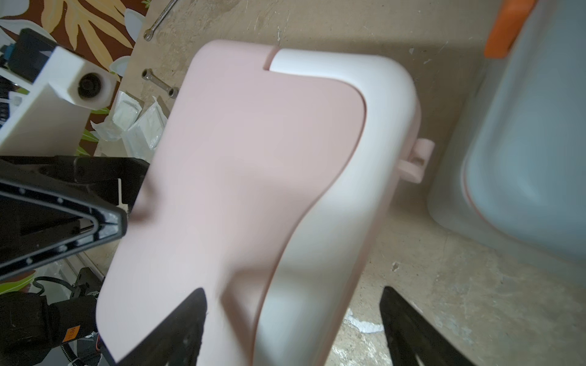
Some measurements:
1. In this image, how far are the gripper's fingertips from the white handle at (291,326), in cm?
roughly 1.1 centimetres
